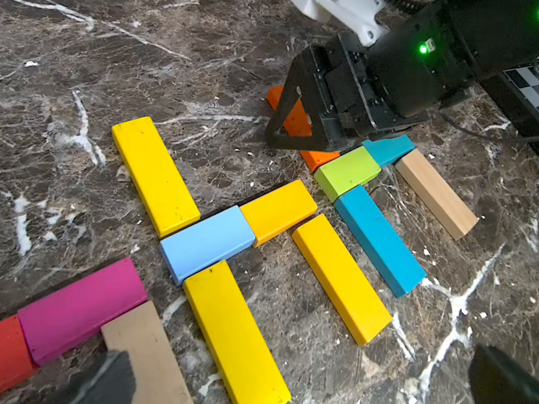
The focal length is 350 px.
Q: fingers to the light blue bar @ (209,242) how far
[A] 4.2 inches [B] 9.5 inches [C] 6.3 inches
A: [C] 6.3 inches
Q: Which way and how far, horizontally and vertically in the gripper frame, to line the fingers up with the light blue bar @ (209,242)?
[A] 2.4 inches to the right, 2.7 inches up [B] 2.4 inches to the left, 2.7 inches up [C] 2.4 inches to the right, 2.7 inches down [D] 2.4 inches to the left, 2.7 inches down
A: [D] 2.4 inches to the left, 2.7 inches down
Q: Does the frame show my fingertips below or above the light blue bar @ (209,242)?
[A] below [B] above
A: [A] below
